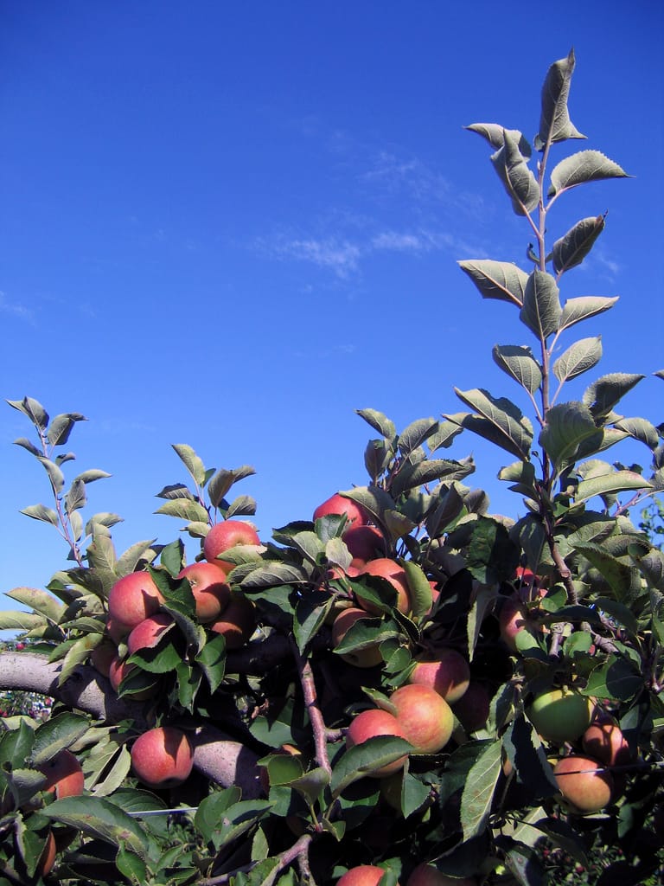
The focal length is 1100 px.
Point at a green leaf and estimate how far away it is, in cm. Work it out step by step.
Position in the image: (99, 821)
Edges: (51, 803), (146, 840)
Apparent span = sqrt((146 - 51)^2 + (840 - 803)^2) = 102 px
Real span: about 9.9 cm
Distance = focal length * real span / apparent span = 1100 * 9.9 / 102 = 106.8 cm
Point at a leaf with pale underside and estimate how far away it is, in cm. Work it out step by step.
Position in the image: (557, 105)
Edges: (552, 142), (570, 49)
Apparent span = sqrt((570 - 552)^2 + (142 - 49)^2) = 95 px
Real span: about 9.4 cm
Distance = focal length * real span / apparent span = 1100 * 9.4 / 95 = 108.8 cm
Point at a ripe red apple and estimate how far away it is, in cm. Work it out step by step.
Position in the image: (423, 717)
Edges: (405, 685), (441, 749)
Apparent span = sqrt((441 - 405)^2 + (749 - 685)^2) = 73 px
Real span: about 7.1 cm
Distance = focal length * real span / apparent span = 1100 * 7.1 / 73 = 107.0 cm
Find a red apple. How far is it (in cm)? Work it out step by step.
Position in the image: (373, 729)
Edges: (363, 710), (394, 772)
Apparent span = sqrt((394 - 363)^2 + (772 - 710)^2) = 69 px
Real span: about 6.6 cm
Distance = focal length * real span / apparent span = 1100 * 6.6 / 69 = 105.2 cm
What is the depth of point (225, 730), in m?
1.291
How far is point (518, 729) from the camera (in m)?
1.019
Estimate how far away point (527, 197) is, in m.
1.102
